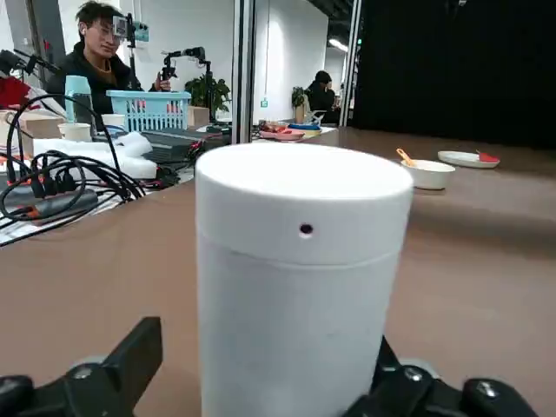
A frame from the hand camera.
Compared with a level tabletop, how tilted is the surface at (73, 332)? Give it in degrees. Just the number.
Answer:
0
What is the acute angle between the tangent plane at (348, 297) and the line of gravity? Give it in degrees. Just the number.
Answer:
1
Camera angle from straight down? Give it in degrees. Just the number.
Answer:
70
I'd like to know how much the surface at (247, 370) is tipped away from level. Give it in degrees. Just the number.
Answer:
89
